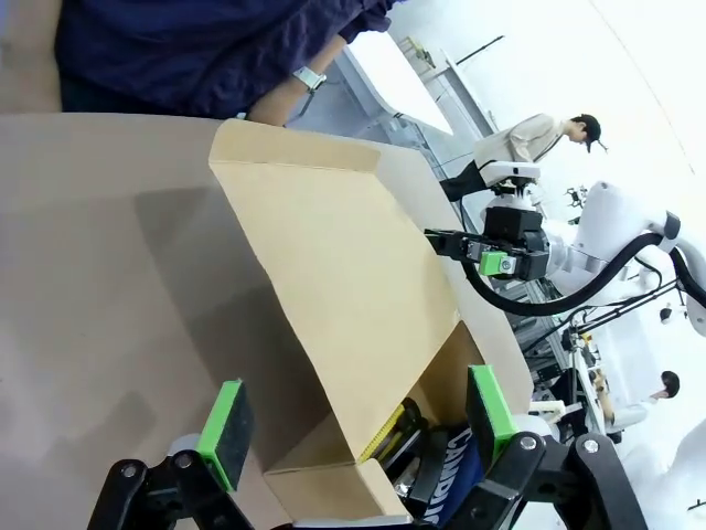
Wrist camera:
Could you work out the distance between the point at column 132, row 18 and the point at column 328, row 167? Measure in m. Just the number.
0.217
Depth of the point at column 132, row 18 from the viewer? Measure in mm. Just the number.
250
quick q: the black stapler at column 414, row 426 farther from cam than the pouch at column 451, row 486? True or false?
True
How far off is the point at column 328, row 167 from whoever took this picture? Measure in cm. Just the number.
31.9
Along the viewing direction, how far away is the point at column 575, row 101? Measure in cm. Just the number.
306.8
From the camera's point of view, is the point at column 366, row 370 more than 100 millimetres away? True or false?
True
